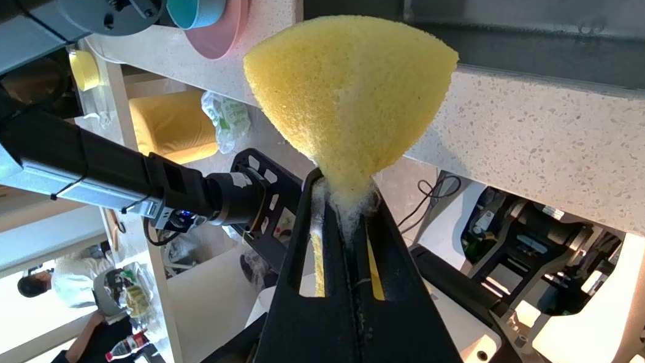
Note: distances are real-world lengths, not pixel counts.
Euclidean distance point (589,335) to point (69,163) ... 3.7 ft
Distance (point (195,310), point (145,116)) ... 3.5 ft
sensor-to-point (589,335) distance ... 3.2 ft
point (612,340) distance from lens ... 3.0 ft
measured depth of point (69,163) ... 1.2 ft
